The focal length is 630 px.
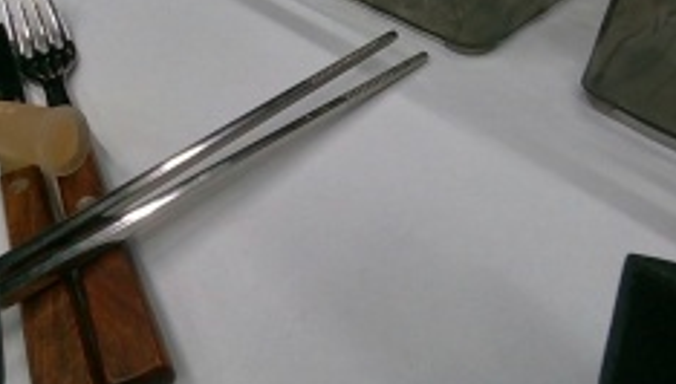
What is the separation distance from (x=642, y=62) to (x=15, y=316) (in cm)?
18.5

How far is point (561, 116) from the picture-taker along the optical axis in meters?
0.207

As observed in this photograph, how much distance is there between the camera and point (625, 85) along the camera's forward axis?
0.650 ft

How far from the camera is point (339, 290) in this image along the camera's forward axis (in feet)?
0.533

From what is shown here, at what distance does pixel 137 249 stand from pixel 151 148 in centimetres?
4.2

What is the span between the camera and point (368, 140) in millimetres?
202

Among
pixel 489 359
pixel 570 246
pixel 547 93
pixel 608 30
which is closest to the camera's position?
pixel 489 359

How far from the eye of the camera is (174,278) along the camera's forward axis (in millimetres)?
166

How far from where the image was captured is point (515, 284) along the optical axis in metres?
0.163

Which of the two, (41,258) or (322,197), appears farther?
(322,197)

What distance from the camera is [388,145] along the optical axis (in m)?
0.199

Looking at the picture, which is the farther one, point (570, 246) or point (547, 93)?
point (547, 93)

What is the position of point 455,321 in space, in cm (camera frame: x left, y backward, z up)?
(-2.7, -15.6, -3.1)

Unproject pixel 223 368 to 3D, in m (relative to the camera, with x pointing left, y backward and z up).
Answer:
(0.028, -0.147, -0.042)

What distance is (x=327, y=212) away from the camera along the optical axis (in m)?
0.181

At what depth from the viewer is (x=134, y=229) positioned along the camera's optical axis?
168mm

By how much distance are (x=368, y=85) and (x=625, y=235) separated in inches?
3.51

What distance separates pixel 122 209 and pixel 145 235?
1.1 cm

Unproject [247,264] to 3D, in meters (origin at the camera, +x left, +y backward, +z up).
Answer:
(0.025, -0.168, -0.020)

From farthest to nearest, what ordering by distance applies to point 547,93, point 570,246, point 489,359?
point 547,93 > point 570,246 > point 489,359

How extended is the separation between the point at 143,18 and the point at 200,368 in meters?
0.168

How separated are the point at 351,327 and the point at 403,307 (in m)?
0.014
